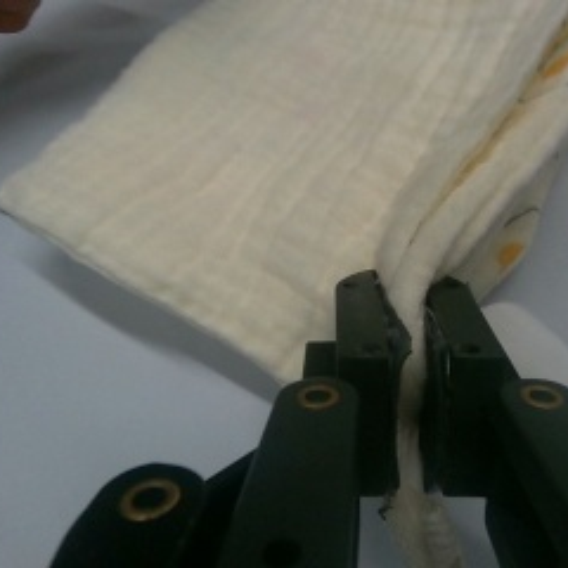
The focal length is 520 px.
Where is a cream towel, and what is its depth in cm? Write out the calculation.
Pixel: (323, 138)
Endpoints: (3, 190), (545, 190)
Size in pixels = 545 - 3 = 542 px
Actual size ~ 16.5 cm
Depth = focal length * actual size / size in pixels = 520 * 16.5 / 542 = 15.8 cm
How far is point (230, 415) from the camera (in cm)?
13.9
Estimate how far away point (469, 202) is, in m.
0.109
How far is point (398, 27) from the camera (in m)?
0.189
